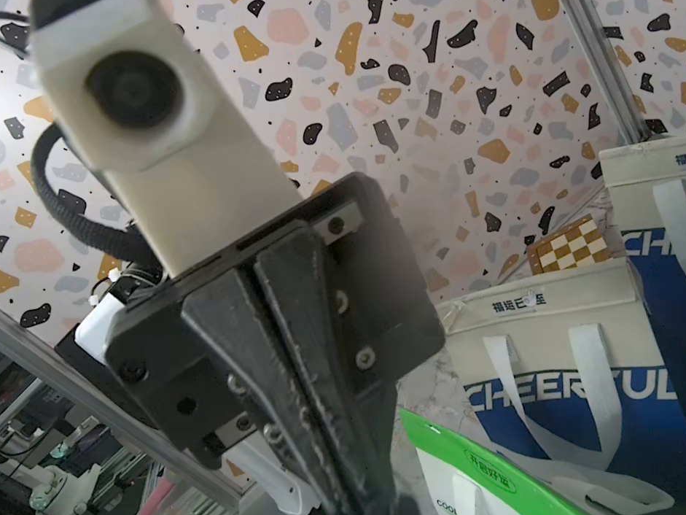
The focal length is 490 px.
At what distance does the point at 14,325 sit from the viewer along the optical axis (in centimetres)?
80.7

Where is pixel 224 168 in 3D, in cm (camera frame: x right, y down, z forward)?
(-3.5, -2.6, 15.4)

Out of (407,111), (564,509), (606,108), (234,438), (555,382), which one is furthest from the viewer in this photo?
(606,108)

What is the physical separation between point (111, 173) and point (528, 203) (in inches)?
35.05

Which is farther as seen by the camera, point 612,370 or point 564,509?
point 612,370

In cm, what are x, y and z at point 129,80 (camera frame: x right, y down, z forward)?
(-4.9, -3.9, 12.0)

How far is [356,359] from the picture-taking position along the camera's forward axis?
0.155m

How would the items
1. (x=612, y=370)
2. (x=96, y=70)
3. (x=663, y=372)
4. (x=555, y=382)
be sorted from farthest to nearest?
(x=555, y=382), (x=612, y=370), (x=663, y=372), (x=96, y=70)

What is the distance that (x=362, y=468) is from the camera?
0.323 ft

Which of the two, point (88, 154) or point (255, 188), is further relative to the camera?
point (255, 188)

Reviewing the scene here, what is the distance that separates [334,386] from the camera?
4.44 inches

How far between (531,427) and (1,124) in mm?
779

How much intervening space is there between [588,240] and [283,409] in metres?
0.746

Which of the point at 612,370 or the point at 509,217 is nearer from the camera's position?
the point at 612,370

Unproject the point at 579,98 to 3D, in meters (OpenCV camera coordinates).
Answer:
(0.443, -0.278, 0.866)

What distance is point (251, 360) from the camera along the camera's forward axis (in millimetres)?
124

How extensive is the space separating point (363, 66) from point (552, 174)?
0.414 metres

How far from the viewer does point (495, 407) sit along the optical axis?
482 millimetres

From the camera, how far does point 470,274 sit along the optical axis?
944 mm

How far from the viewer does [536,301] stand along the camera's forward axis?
0.410 meters

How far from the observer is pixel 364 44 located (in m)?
0.784

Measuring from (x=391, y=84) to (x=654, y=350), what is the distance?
1.914ft

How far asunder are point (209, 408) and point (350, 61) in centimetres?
70.9
